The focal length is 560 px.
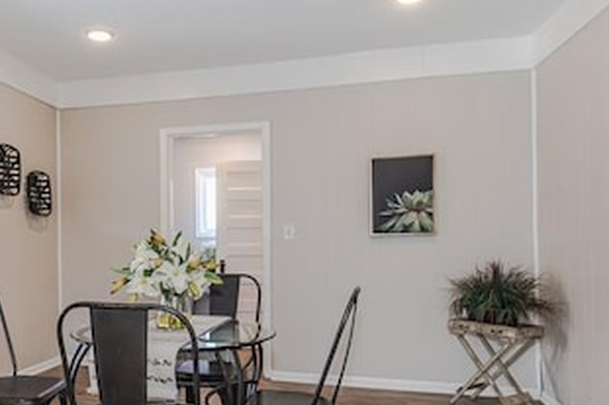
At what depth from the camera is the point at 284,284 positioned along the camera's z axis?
4.47 metres

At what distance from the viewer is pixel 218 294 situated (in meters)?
3.44

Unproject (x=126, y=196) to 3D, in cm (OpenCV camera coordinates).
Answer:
(-155, -5, 463)

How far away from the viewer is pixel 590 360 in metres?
3.45

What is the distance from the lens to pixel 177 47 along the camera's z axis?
4.07m

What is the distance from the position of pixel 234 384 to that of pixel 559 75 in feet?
9.28

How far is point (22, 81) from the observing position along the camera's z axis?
412 cm

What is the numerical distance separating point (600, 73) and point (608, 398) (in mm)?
1672

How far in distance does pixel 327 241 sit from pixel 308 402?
6.94 feet

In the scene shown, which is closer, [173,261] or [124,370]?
[124,370]

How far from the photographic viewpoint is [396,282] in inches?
172

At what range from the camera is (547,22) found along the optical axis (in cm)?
406

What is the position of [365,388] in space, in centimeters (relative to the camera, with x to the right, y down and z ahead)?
(41, 139, 429)

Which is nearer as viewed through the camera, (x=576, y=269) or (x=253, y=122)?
(x=576, y=269)

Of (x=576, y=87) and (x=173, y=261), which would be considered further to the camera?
(x=576, y=87)

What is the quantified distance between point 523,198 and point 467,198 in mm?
360

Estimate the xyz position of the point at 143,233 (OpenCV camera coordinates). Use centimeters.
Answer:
(-138, 27, 459)

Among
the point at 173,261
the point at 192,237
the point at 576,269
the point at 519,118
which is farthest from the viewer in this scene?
the point at 192,237

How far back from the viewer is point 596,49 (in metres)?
3.40

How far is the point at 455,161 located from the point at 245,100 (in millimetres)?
1636

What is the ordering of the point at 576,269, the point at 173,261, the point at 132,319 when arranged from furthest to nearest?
the point at 576,269 → the point at 173,261 → the point at 132,319

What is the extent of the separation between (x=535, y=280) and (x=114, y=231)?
3192 millimetres

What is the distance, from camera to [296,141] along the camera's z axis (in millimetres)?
4526
